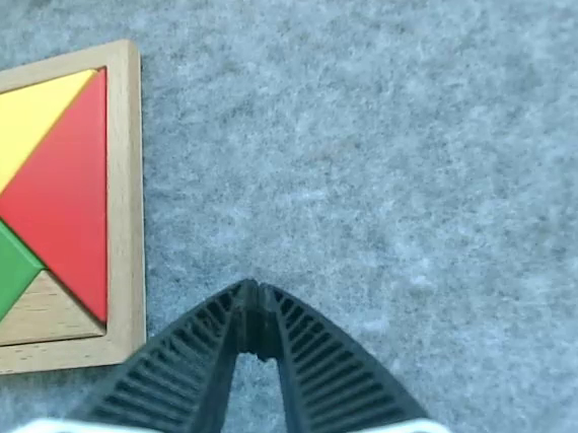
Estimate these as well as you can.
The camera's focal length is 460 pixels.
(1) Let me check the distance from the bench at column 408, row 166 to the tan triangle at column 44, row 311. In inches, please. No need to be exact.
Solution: 5 in
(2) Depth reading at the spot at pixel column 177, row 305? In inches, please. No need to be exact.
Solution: 6 in
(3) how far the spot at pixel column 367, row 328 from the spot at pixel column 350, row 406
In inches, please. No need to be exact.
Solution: 2 in
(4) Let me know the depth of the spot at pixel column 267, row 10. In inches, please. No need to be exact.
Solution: 7 in
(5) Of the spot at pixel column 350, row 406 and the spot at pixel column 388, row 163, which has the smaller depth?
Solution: the spot at pixel column 350, row 406
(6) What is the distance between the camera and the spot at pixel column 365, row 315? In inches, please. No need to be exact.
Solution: 6 in
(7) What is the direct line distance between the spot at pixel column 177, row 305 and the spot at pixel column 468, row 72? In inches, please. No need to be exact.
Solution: 5 in
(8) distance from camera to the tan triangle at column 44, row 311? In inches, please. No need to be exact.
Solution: 6 in
